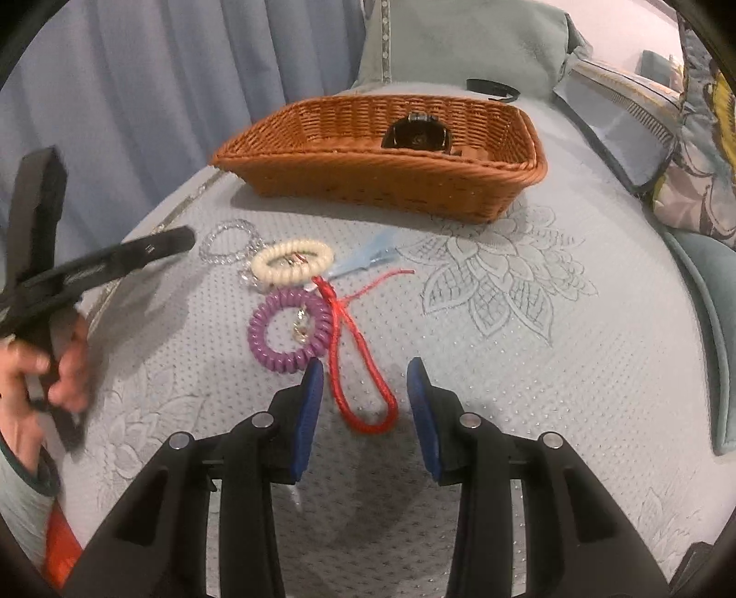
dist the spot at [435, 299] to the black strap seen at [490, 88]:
0.913 m.
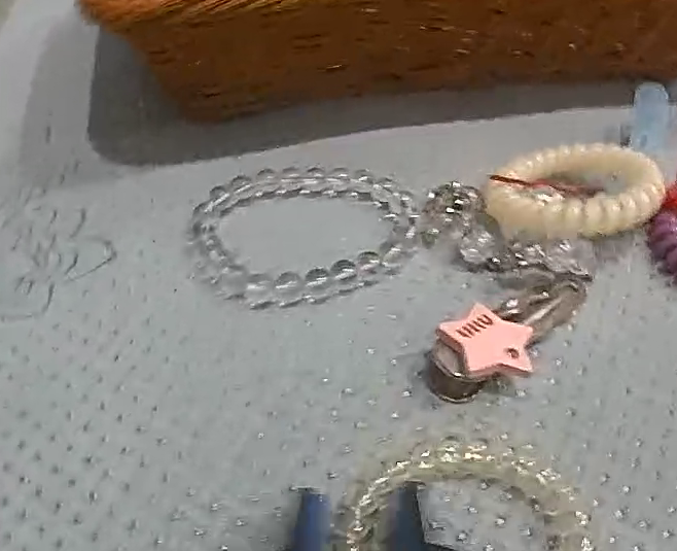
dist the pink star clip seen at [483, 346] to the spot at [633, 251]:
0.073 m.
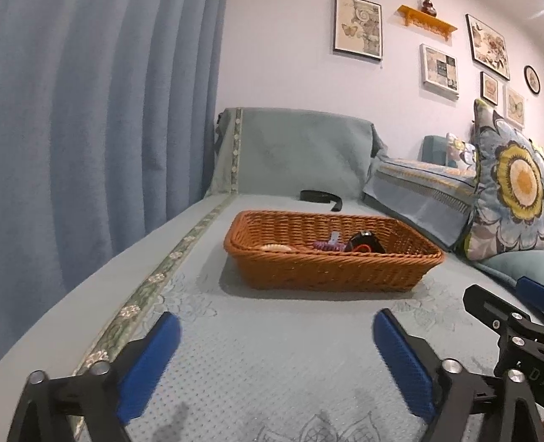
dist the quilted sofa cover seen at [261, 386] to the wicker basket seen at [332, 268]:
0.164 m.
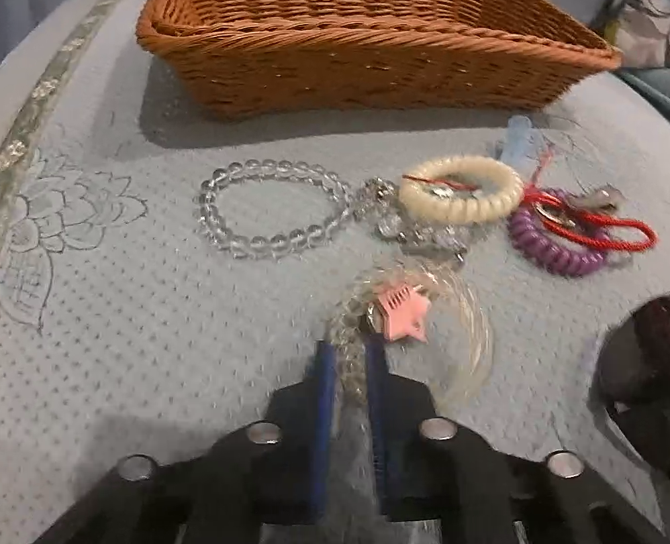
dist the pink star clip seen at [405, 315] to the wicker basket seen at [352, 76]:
0.128 m.
